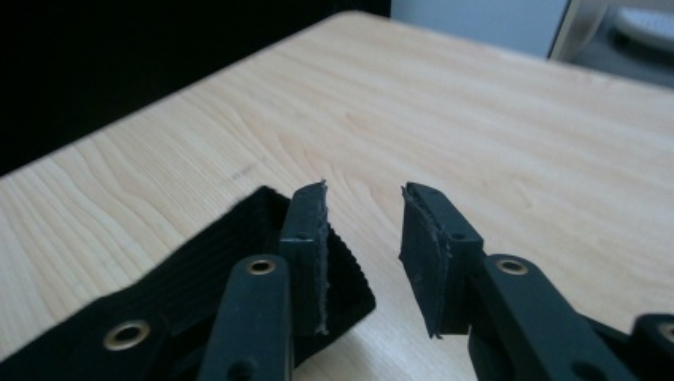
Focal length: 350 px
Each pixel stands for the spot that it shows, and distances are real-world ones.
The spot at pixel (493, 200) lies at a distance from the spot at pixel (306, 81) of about 20.8 centimeters.
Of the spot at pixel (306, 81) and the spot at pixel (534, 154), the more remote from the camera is the spot at pixel (306, 81).
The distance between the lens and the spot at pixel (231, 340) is 5.2 centimeters.
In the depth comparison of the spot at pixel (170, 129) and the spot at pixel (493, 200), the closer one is the spot at pixel (493, 200).
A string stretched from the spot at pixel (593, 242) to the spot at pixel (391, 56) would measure 25.3 centimeters.
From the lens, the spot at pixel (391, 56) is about 35.9 centimeters away.
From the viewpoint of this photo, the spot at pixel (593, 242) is 18.9 centimeters away.
